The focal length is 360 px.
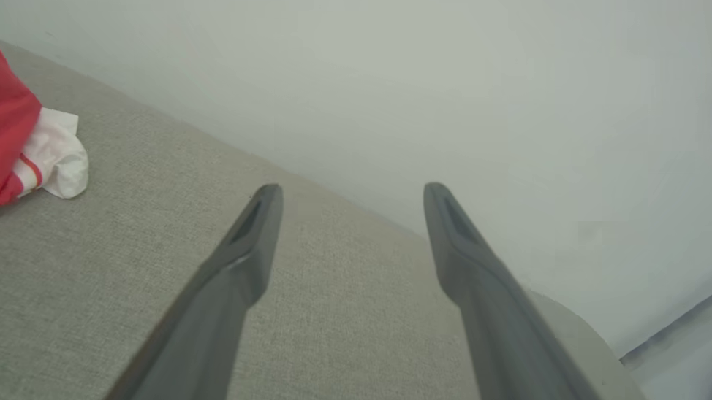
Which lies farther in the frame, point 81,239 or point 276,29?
point 276,29

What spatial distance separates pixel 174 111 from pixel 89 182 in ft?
1.229

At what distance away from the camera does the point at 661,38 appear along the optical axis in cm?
57.9

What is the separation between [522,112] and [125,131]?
62.4 cm

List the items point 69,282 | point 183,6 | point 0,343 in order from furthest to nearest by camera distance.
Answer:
point 183,6 → point 69,282 → point 0,343

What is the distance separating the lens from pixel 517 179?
0.727 m

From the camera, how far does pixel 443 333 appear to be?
381mm

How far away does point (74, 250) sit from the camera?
23.5 centimetres

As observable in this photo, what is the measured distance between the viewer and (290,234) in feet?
1.199

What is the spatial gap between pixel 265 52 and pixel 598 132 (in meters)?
0.648

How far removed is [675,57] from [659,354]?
0.891 meters

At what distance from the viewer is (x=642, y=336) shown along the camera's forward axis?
1058 millimetres

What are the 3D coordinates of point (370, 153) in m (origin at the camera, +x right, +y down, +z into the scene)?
(0.028, -0.090, 0.676)

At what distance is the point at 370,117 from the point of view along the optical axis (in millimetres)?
638

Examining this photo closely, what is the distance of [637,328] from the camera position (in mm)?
1036

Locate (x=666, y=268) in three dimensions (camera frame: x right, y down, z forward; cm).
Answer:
(81.5, 18.2, 90.2)

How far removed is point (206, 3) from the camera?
0.523 meters

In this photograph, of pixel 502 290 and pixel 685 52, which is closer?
pixel 502 290

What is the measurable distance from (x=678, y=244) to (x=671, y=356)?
0.379m

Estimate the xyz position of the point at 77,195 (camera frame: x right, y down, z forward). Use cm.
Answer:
(-20.8, -0.3, 26.5)

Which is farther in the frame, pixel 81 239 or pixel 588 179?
pixel 588 179

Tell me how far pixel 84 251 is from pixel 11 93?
12.5cm

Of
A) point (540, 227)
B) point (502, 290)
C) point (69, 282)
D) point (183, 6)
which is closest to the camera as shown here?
point (502, 290)
